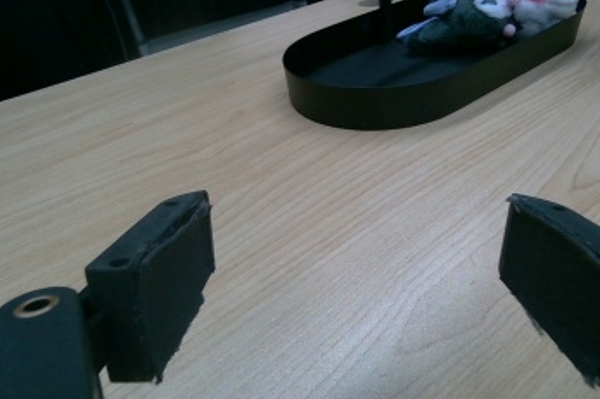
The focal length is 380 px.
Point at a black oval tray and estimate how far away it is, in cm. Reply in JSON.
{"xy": [348, 66], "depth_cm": 34.4}
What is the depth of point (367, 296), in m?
0.156
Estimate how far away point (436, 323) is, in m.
0.143
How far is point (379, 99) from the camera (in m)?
0.243
